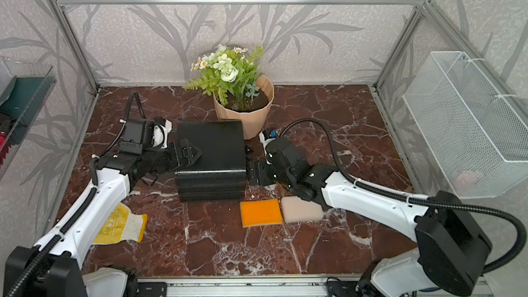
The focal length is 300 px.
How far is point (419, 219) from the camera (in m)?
0.45
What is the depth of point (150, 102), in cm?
117.9
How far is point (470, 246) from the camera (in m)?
0.45
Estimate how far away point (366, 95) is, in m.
1.21
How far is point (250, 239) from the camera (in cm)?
84.9
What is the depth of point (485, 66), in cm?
76.2
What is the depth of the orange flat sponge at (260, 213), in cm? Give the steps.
Edges: (240, 215), (279, 211)
Real size ~ 11.8 cm
Size in pixels = sqrt((279 - 240)**2 + (215 - 211)**2) = 39 px
Depth = focal length * real size / size in pixels = 300 * 11.8 / 39 = 90.8 cm
